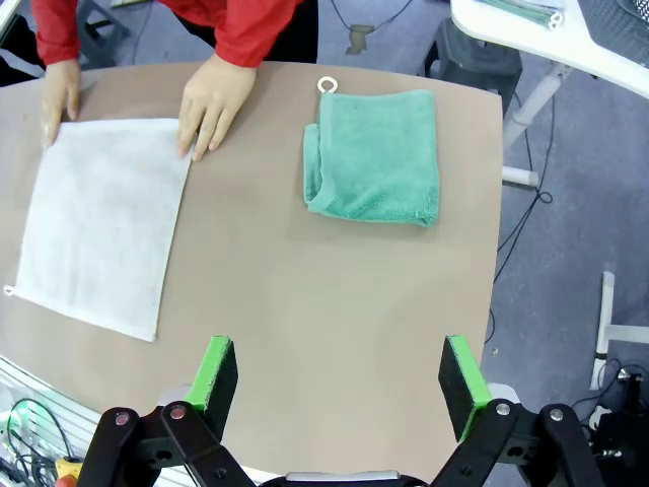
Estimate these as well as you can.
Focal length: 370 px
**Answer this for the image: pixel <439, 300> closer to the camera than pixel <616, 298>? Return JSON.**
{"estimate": true}

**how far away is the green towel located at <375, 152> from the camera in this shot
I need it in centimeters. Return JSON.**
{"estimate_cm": 47.1}

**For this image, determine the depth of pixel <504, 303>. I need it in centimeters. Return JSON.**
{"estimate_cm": 130.3}

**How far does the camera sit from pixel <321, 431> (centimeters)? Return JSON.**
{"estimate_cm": 44.2}

